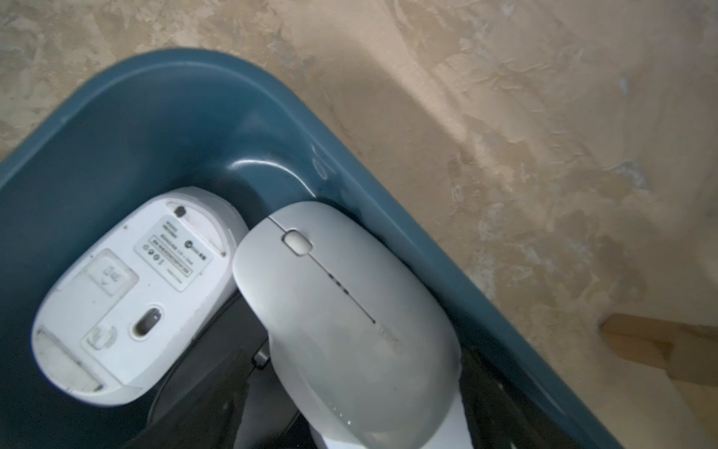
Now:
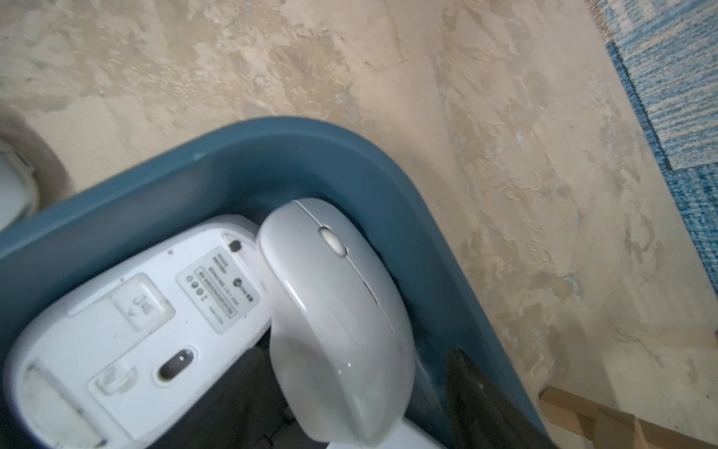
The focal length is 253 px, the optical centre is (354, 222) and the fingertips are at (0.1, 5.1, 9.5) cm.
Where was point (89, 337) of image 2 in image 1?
[75, 305]
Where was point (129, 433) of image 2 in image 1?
[119, 379]
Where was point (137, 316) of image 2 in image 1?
[108, 284]
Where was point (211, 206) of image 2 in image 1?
[160, 181]
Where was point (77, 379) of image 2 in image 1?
[73, 338]
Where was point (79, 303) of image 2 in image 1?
[63, 279]
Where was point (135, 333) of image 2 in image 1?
[109, 299]
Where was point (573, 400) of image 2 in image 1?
[646, 326]
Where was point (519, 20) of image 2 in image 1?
out of view
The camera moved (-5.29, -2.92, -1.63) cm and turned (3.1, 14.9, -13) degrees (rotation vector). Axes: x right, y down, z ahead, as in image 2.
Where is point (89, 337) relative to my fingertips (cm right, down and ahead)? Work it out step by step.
Same point in image 1: (75, 305)
Lens distortion: small
Corrected for the turn = (75, 305) rotated by (-3.1, -14.9, 13) degrees = (-168, 256)
Parallax in x = -168 - 89 = -257 px
Pixels from centre = -168 - 354 = -522 px
Depth = (focal length × move right - pixels from centre × move ahead) / parallax = (253 × (-5.29) - (-522) × (-1.63)) / (-257) = (-1338.37 - 850.86) / (-257) = -2189.23 / (-257) = 8.5 cm
Right of the camera ≈ -9.0 cm
Down from the camera ≈ 3.6 cm
From the fingertips = (right, down, depth) - fingertips = (-9.0, 3.6, 8.5) - (0.1, 5.1, 9.5) = (-9.1, -1.5, -1.0) cm
Would closing now pinch that exact spot? no
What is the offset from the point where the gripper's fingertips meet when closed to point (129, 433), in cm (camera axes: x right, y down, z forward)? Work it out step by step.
Same point in image 1: (119, 379)
Lens distortion: small
Corrected for the turn = (119, 379) rotated by (-3.1, -14.9, 13) degrees = (-116, 376)
Parallax in x = -116 - 129 = -245 px
Pixels from centre = -116 - 354 = -470 px
Depth = (focal length × move right - pixels from centre × move ahead) / parallax = (253 × (-5.29) - (-470) × (-1.63)) / (-245) = (-1338.37 - 766.1) / (-245) = -2104.47 / (-245) = 8.6 cm
Right of the camera ≈ -7.7 cm
Down from the camera ≈ 6.7 cm
From the fingertips = (right, down, depth) - fingertips = (-7.7, 6.7, 8.6) - (0.1, 5.1, 9.5) = (-7.8, 1.6, -0.9) cm
Would closing now pinch that exact spot? no
